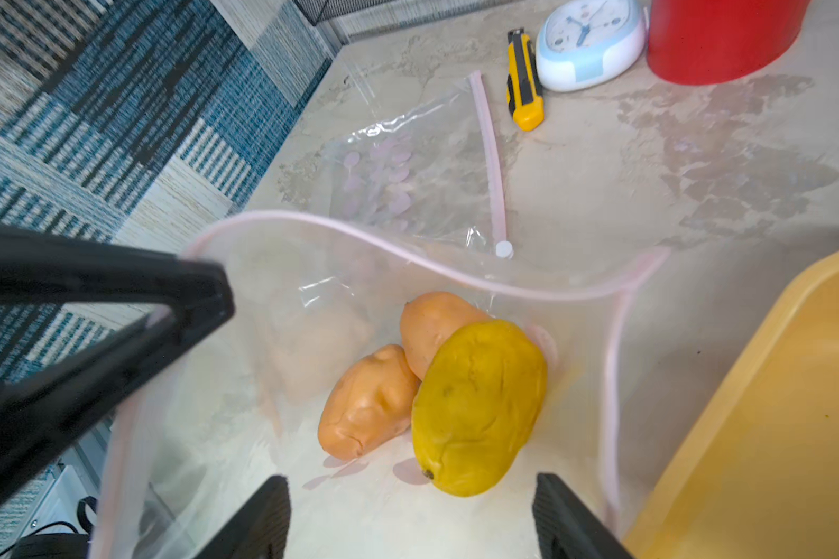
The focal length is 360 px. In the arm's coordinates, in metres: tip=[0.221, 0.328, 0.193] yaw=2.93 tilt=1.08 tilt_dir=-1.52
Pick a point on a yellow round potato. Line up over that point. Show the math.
Yellow round potato: pixel (478, 407)
Going straight down, the gripper lands at: (533, 523)
Gap right in the picture ≈ 0.000 m
Gap up in the picture ≈ 0.042 m
Picture right, in the arm's axes = (cos(yaw), sin(yaw)) = (cos(2.93), sin(2.93)) = (-0.978, 0.210)
Picture up, in the arm's axes = (-sin(yaw), cos(yaw)) = (-0.210, -0.978)
Move = gap right × picture right + gap up × picture up = 0.000 × (-0.978, 0.210) + 0.042 × (-0.210, -0.978) = (-0.009, -0.041) m
Goal = tip + move = (0.221, 0.328) + (-0.009, -0.041) = (0.212, 0.287) m
Length of the move = √((-0.009)² + (-0.041)²) = 0.042 m
Lined up before moving (within 0.02 m)? 0.042 ≥ 0.02, so no
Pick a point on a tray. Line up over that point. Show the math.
Tray: pixel (815, 422)
Going straight down, the gripper lands at: (533, 523)
Gap right in the picture ≈ 0.157 m
Gap up in the picture ≈ 0.043 m
Picture right, in the arm's axes = (cos(yaw), sin(yaw)) = (cos(2.93), sin(2.93)) = (-0.978, 0.210)
Picture up, in the arm's axes = (-sin(yaw), cos(yaw)) = (-0.210, -0.978)
Move = gap right × picture right + gap up × picture up = 0.157 × (-0.978, 0.210) + 0.043 × (-0.210, -0.978) = (-0.163, -0.009) m
Goal = tip + move = (0.221, 0.328) + (-0.163, -0.009) = (0.058, 0.319) m
Length of the move = √((-0.163)² + (-0.009)²) = 0.163 m
Lined up before moving (within 0.02 m)? 0.163 ≥ 0.02, so no
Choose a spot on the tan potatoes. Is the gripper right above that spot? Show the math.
Tan potatoes: pixel (368, 407)
Going straight down, the gripper lands at: (533, 523)
Gap right in the picture ≈ -0.090 m
Gap up in the picture ≈ 0.063 m
Picture right, in the arm's axes = (cos(yaw), sin(yaw)) = (cos(2.93), sin(2.93)) = (-0.978, 0.210)
Picture up, in the arm's axes = (-sin(yaw), cos(yaw)) = (-0.210, -0.978)
Move = gap right × picture right + gap up × picture up = -0.090 × (-0.978, 0.210) + 0.063 × (-0.210, -0.978) = (0.075, -0.081) m
Goal = tip + move = (0.221, 0.328) + (0.075, -0.081) = (0.296, 0.247) m
Length of the move = √(0.075² + (-0.081)²) = 0.110 m
Lined up (within 0.02 m)? 0.110 ≥ 0.02, so no
